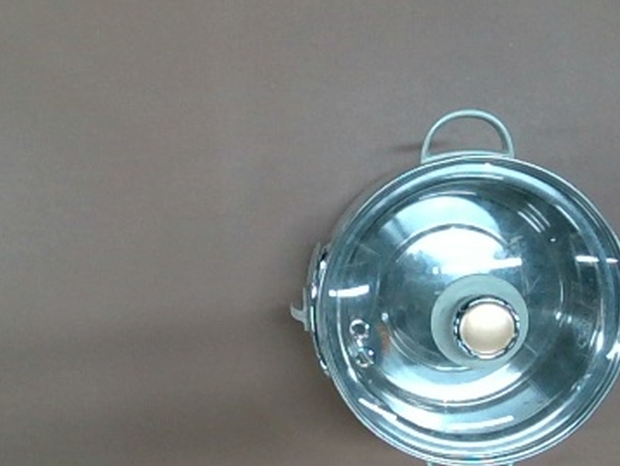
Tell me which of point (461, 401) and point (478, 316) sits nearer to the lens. point (478, 316)
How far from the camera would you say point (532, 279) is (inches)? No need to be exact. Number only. 23
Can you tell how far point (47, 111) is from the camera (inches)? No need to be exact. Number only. 26
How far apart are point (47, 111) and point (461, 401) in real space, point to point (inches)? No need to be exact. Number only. 18
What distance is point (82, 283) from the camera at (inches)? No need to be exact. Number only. 26
